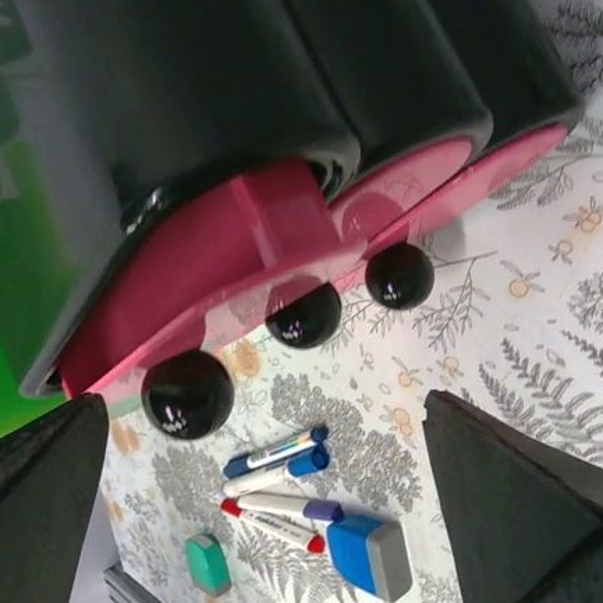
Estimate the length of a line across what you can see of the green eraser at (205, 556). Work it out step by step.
Actual size ~ 5.7 cm
Endpoints: (201, 535), (214, 595)
Size in pixels = sqrt((214 - 201)**2 + (595 - 535)**2) = 61 px
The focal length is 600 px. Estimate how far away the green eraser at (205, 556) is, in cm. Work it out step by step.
Depth = focal length * actual size / size in pixels = 600 * 5.7 / 61 = 56.1 cm
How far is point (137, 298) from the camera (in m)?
0.152
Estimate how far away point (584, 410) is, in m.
0.254
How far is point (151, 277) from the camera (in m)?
0.146
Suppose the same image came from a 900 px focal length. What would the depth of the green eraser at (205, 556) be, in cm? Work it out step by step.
Depth = focal length * actual size / size in pixels = 900 * 5.7 / 61 = 84.1 cm
